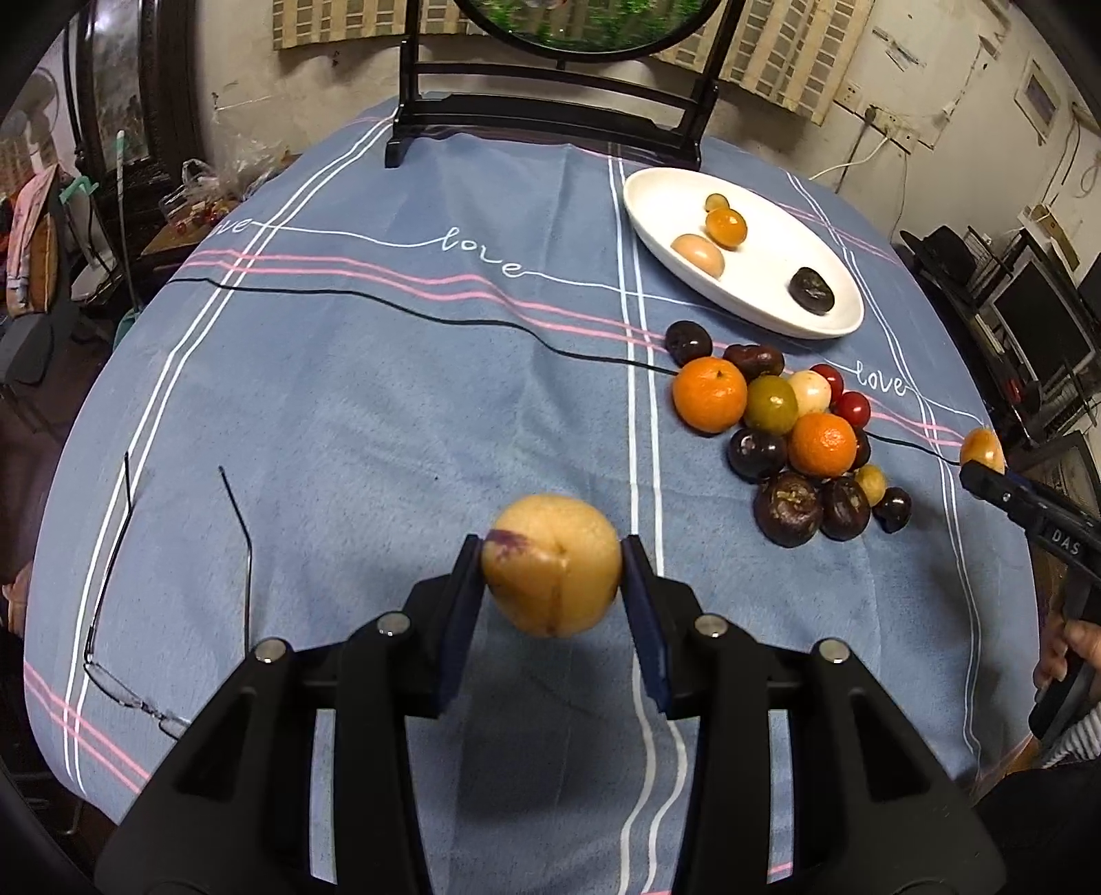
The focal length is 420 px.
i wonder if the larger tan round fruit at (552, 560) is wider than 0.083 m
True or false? false
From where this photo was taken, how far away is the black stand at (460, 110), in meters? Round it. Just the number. 0.38
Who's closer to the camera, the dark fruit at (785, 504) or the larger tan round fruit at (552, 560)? larger tan round fruit
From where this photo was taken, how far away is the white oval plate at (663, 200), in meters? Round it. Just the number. 0.36
